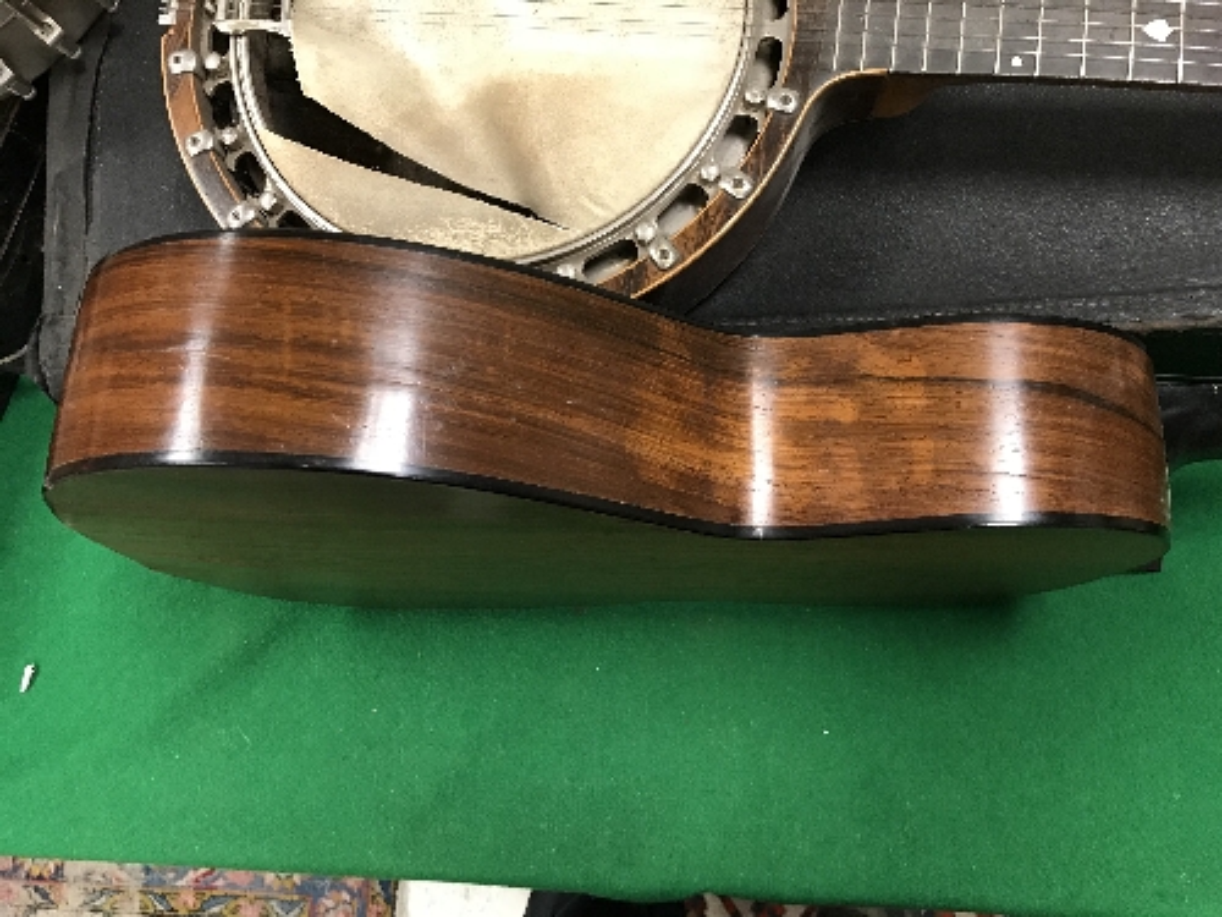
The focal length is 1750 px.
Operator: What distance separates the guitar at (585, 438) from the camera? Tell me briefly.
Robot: 69.4 cm from the camera.
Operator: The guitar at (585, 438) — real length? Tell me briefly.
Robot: 45.0 cm or so.
